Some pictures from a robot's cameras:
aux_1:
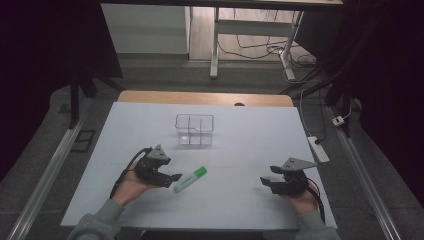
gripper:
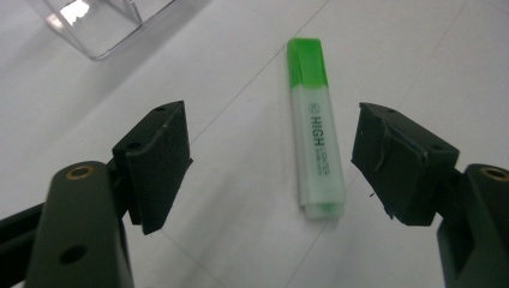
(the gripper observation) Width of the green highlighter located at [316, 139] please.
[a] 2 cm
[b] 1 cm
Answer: [a]
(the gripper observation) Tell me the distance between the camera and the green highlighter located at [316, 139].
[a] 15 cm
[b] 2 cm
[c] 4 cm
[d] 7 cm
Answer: [a]
